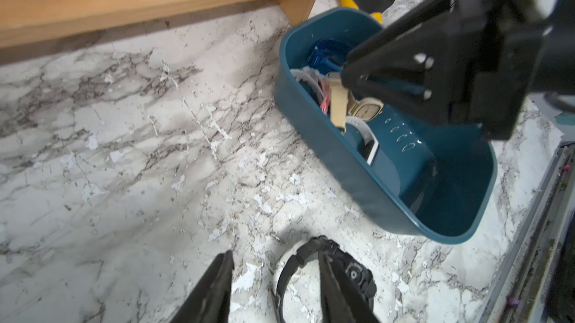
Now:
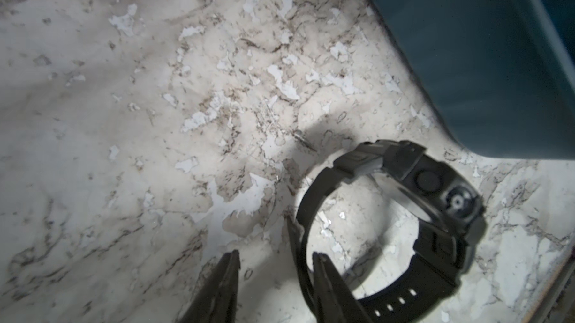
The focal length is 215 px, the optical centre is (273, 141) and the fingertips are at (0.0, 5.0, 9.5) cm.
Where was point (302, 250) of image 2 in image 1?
[280, 311]
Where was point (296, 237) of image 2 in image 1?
[276, 303]
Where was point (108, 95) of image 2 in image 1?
[170, 227]
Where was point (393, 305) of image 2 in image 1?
out of view
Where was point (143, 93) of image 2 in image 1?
[187, 223]
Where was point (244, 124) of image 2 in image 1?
[241, 232]
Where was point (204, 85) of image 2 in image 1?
[219, 213]
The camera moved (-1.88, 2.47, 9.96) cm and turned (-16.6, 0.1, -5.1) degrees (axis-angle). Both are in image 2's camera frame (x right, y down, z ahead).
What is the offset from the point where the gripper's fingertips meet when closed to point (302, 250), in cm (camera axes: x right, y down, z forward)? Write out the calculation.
In image 1: (280, 311)
Lens distortion: small
With the camera's turn undone = (280, 311) rotated by (16.6, -0.1, 5.1) degrees = (268, 227)
Disparity in x = 268 - 302 = -34 px
Pixels from centre = 268 - 273 = -5 px
Depth = (focal length * move right - pixels from centre * move ahead) / disparity = (215 * (-1.88) - (-5) * 9.96) / (-34) = (-404.2 - (-49.8)) / (-34) = -354.4 / (-34) = 10.4 cm
Right of the camera ~ 1.4 cm
Down from the camera ~ 4.9 cm
Offset = (right, down, depth) - fingertips = (1.4, 4.9, 10.4) - (0.0, 5.0, 9.5) = (1.4, -0.1, 0.9) cm
Between the fingers? maybe
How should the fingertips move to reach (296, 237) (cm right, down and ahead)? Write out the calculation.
In image 1: (276, 303)
Lens distortion: small
With the camera's turn undone = (276, 303) rotated by (16.6, -0.1, 5.1) degrees = (265, 221)
Disparity in x = 265 - 296 = -31 px
Pixels from centre = 265 - 273 = -8 px
Depth = (focal length * move right - pixels from centre * move ahead) / disparity = (215 * (-1.88) - (-8) * 9.96) / (-31) = (-404.2 - (-79.68)) / (-31) = -324.52 / (-31) = 10.5 cm
Right of the camera ~ 1.1 cm
Down from the camera ~ 4.4 cm
Offset = (right, down, depth) - fingertips = (1.1, 4.4, 10.5) - (0.0, 5.0, 9.5) = (1.1, -0.6, 1.0) cm
Between the fingers? maybe
